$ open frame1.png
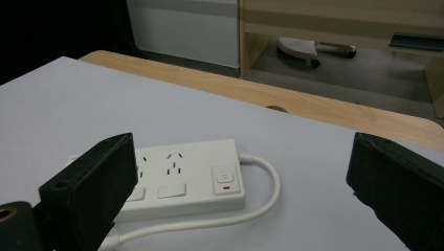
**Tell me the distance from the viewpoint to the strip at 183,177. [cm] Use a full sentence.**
From the viewpoint of this photo, the strip at 183,177 is 25.5 cm away.

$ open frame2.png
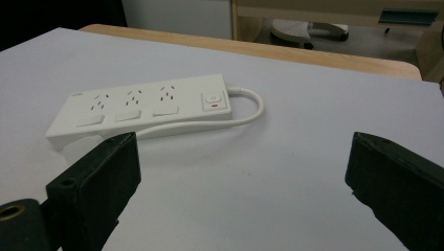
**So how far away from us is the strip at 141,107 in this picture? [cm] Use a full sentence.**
The camera sees the strip at 141,107 at a depth of 27.6 cm.

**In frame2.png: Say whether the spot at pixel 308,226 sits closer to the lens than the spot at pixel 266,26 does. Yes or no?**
yes

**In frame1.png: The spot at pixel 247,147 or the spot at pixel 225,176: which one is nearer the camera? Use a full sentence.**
Comparing the spot at pixel 247,147 with the spot at pixel 225,176, the nearer to the camera is the spot at pixel 225,176.

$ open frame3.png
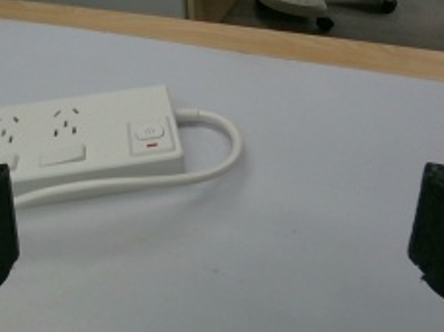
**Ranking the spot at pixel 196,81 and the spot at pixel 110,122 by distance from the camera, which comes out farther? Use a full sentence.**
Of the spot at pixel 196,81 and the spot at pixel 110,122, the one sitting further away is the spot at pixel 196,81.

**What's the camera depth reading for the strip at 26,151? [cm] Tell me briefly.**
The depth of the strip at 26,151 is 26.7 cm.

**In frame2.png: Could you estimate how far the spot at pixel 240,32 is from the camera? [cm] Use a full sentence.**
The spot at pixel 240,32 has a depth from the camera of 156.4 cm.

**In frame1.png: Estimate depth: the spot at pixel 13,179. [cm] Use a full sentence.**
The range from the camera to the spot at pixel 13,179 is 29.5 cm.

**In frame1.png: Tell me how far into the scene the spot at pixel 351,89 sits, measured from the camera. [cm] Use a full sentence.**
The range from the camera to the spot at pixel 351,89 is 146.5 cm.

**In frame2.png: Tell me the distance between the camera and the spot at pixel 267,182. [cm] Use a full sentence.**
The estimated depth of the spot at pixel 267,182 from the camera is 21.5 cm.

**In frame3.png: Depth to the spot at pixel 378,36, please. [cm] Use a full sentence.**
The range from the camera to the spot at pixel 378,36 is 175.2 cm.

